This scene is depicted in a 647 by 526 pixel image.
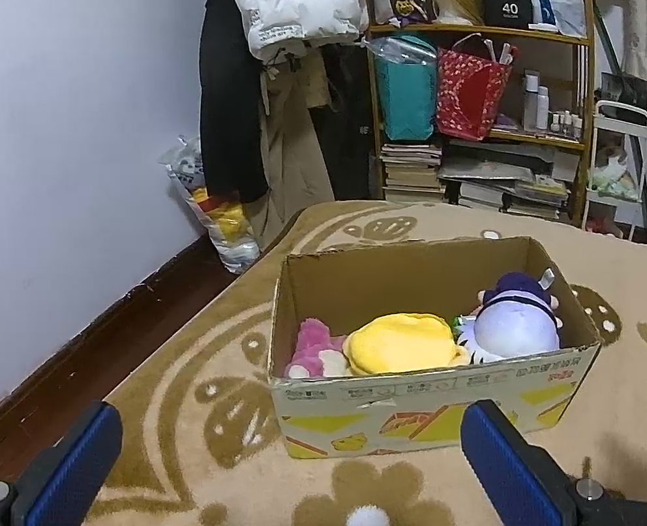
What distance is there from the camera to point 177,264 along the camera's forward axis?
133.7cm

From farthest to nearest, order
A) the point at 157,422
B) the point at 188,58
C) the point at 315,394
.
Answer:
1. the point at 188,58
2. the point at 157,422
3. the point at 315,394

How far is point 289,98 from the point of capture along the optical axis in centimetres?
114.5

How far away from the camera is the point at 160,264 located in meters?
1.29

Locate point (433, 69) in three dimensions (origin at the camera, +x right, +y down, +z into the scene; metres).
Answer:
(0.319, -0.551, 1.026)

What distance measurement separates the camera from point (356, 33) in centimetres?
89.7

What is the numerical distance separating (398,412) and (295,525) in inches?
4.50

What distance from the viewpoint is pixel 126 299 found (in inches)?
45.68

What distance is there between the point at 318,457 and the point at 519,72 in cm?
128.6

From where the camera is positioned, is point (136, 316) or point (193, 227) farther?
point (193, 227)

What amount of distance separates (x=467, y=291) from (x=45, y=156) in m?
1.02

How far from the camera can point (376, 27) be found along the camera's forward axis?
105.7cm

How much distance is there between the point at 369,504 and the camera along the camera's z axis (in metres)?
0.27

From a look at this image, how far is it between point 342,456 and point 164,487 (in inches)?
6.21

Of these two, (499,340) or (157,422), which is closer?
(499,340)

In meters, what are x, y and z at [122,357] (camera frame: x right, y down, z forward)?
(-0.614, 0.287, 1.100)

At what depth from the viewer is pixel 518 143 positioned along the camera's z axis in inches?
44.08

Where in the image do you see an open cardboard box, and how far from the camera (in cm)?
(428, 417), 27.0 cm
